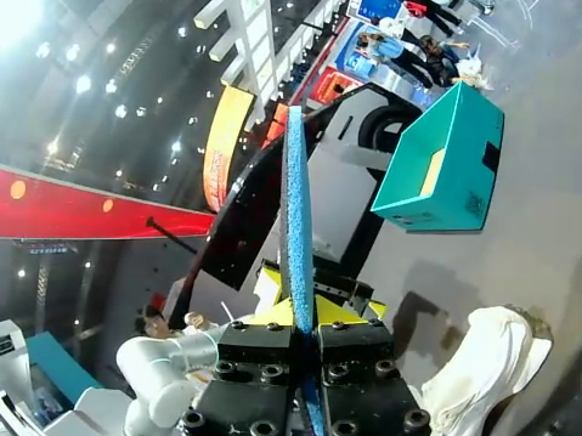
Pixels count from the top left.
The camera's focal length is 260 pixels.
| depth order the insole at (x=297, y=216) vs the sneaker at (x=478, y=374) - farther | sneaker |
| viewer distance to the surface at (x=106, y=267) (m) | 5.90 |
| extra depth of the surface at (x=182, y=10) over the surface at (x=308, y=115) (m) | 1.59 |
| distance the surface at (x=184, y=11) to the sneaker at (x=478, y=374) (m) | 7.23 |
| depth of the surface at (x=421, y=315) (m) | 0.48 |
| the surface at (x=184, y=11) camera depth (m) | 4.38 |
